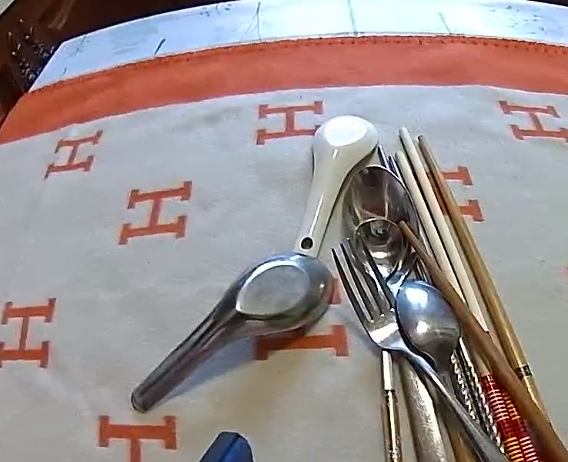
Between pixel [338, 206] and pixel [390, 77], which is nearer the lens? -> Pixel [338, 206].
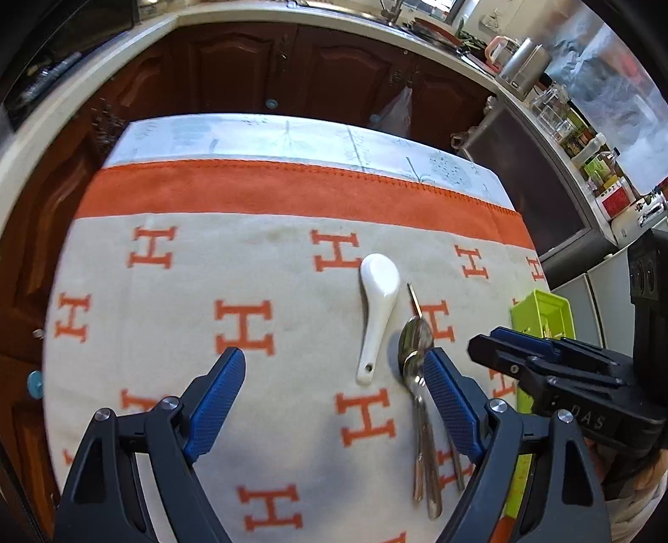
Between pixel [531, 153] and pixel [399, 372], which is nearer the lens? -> Pixel [399, 372].
